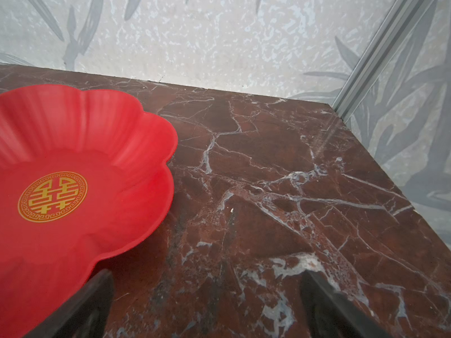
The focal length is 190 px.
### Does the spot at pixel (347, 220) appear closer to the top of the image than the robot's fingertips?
yes

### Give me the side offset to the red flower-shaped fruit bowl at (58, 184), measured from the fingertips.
left 153 millimeters

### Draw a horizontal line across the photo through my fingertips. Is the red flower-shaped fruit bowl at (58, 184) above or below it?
above

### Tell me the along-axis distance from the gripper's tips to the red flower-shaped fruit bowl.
115 millimeters

